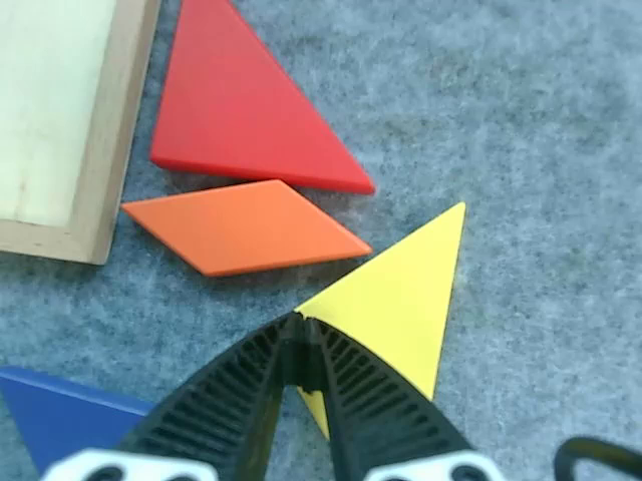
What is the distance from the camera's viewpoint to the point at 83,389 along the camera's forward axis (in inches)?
5.08

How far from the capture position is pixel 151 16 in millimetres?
146

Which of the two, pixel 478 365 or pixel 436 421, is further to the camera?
pixel 478 365

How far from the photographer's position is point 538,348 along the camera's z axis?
0.134 metres

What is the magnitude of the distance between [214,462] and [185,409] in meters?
0.015

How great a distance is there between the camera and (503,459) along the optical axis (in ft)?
0.423

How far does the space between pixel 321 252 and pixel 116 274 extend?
0.210ft

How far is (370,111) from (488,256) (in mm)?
58

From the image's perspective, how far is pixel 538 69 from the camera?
0.144 meters

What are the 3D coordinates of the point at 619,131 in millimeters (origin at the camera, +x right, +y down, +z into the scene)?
(89, -34, 140)

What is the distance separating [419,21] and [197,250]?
101mm

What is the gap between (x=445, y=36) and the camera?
5.77 inches

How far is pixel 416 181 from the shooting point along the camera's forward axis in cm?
14.0

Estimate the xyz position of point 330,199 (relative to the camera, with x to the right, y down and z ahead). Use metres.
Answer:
(-0.001, -0.013, 0.140)

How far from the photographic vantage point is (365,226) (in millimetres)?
139

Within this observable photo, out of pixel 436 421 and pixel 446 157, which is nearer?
pixel 436 421

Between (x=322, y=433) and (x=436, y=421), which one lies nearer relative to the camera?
(x=436, y=421)

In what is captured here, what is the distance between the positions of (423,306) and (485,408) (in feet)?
0.118

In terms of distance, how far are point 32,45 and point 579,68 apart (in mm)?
172

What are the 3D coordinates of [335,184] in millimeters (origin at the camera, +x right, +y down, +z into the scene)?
(1, -16, 132)

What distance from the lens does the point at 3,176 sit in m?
0.138
